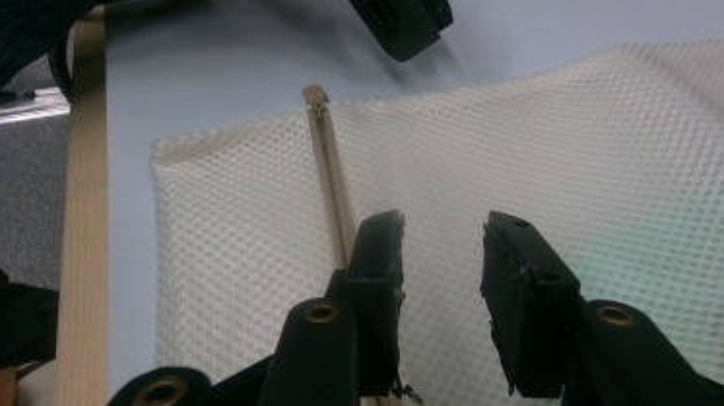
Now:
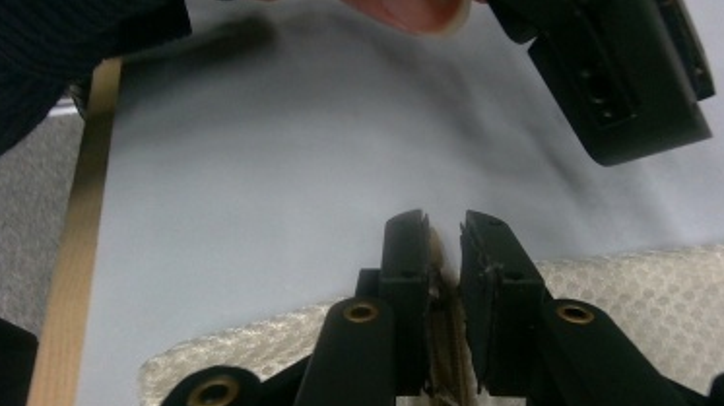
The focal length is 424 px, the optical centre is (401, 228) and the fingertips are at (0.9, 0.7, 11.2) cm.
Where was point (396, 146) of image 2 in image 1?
[295, 63]
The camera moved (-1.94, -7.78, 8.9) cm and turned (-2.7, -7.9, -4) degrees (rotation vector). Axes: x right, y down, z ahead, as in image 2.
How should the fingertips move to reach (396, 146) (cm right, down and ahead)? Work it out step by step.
Same point in image 1: (295, 63)
Lens distortion: small
With the camera's turn undone = (295, 63) rotated by (2.7, 7.9, 4) degrees = (366, 39)
Shift in y = 39 - 146 = -107 px
Pixels from centre = 39 - 228 = -189 px
Depth = (focal length * move down - pixels from centre * move ahead) / shift = (424 * (-7.78) - (-189) * 8.9) / (-107) = (-3298.72 - (-1682.1)) / (-107) = -1616.62 / (-107) = 15.1 cm
Right of the camera = (x - centre x) * depth / focal length = (396 - 401) * 15.1 / 424 = -0.2 cm
Down from the camera = (y - centre y) * depth / focal length = (146 - 228) * 15.1 / 424 = -2.9 cm
Offset = (right, down, depth) - fingertips = (-0.2, -2.9, 15.1) - (0.9, 0.7, 11.2) = (-1.1, -3.6, 3.9) cm
Between the fingers? no
